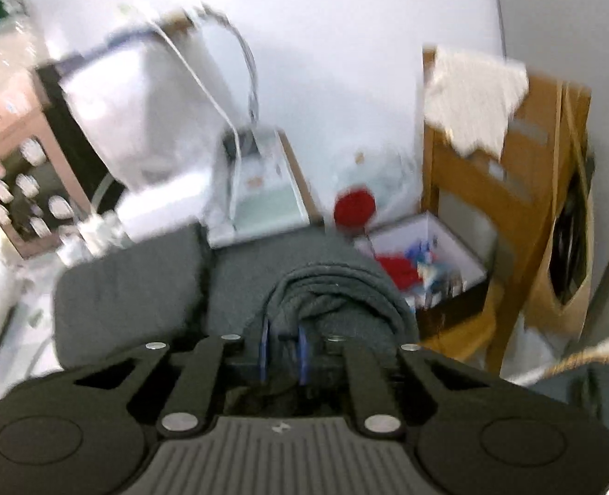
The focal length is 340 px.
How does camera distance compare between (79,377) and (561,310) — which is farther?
(561,310)

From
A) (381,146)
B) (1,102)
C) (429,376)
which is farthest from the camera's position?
(381,146)

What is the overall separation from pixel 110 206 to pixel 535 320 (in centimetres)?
81.9

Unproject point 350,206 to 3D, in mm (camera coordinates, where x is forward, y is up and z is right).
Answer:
(752, 90, 101)

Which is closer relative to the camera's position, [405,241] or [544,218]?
[544,218]

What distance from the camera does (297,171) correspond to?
57.7 centimetres

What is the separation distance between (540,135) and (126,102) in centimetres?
61.5

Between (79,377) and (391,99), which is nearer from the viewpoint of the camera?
(79,377)

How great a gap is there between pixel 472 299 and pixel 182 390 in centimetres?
62.6

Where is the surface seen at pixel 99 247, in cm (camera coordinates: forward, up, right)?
(41.2, -0.1, -27.9)

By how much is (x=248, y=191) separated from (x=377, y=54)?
18.75 inches

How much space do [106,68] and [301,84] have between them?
0.49 meters

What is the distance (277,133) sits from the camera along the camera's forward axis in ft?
2.39

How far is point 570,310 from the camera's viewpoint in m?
0.40

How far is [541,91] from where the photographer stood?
420 millimetres

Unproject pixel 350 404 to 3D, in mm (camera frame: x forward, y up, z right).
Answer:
(66, -32, 10)

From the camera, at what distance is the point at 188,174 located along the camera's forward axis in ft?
1.44

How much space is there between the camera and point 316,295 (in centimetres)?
17.8

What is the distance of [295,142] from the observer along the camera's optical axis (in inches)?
31.27

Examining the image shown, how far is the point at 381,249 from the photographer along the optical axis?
30.59 inches

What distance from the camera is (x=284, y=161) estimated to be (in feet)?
1.95

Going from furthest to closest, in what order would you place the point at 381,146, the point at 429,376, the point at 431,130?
1. the point at 381,146
2. the point at 431,130
3. the point at 429,376

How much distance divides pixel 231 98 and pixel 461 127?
0.49m
